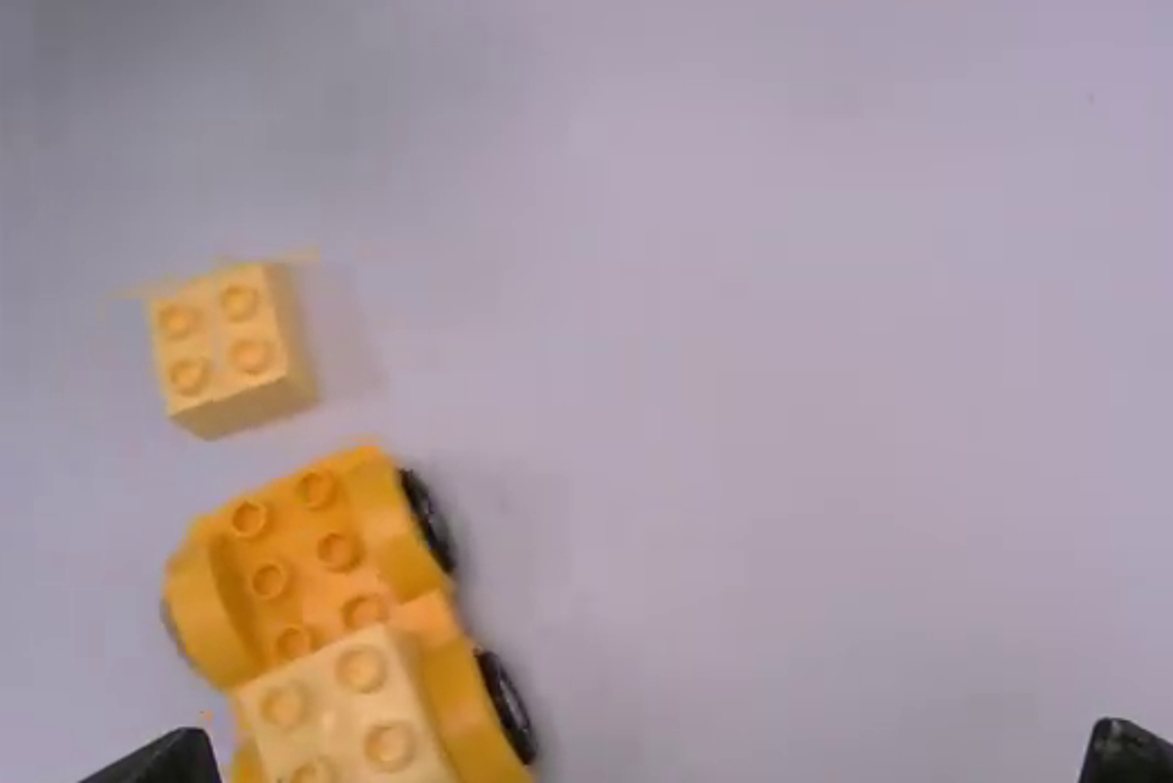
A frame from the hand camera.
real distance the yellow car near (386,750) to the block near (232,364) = 10.9 cm
